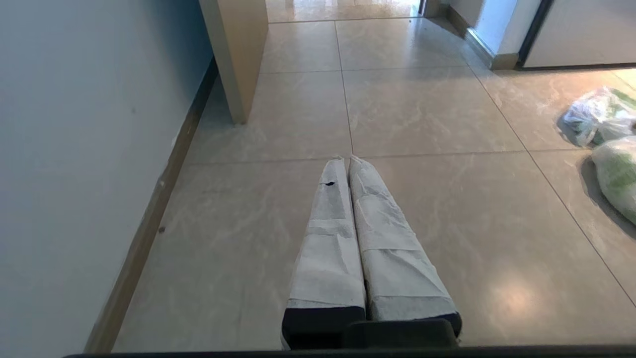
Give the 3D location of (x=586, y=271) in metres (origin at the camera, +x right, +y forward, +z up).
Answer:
(0.681, 0.813, -0.221)

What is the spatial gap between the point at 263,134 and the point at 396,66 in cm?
77.2

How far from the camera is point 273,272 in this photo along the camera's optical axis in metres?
0.84

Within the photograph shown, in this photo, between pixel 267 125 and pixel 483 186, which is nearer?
pixel 483 186

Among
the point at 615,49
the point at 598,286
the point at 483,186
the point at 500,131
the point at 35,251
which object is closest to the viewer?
the point at 35,251

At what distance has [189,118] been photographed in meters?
1.22

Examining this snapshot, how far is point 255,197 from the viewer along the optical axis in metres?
1.02

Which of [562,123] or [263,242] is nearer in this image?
[263,242]

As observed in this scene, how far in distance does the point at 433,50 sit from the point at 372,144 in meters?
0.84

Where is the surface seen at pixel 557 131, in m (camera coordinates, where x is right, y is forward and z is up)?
(0.892, 1.193, 0.197)

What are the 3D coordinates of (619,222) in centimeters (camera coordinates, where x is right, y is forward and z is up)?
(85.4, 91.0, -10.9)

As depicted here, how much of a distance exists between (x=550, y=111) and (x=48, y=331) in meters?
1.66

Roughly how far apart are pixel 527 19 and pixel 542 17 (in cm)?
5.6

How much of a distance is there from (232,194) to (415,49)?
4.107 feet

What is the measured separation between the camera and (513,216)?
3.070ft

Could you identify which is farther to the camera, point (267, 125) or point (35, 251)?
point (267, 125)

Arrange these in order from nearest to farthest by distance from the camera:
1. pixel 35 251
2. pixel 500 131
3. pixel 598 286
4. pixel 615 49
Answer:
1. pixel 35 251
2. pixel 598 286
3. pixel 500 131
4. pixel 615 49

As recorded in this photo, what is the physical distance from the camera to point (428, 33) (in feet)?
5.93

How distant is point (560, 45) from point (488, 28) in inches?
12.19

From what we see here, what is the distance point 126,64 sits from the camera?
0.84 metres

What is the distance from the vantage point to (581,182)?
1017 millimetres

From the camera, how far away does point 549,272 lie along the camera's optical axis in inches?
32.05

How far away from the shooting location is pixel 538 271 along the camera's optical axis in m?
0.82
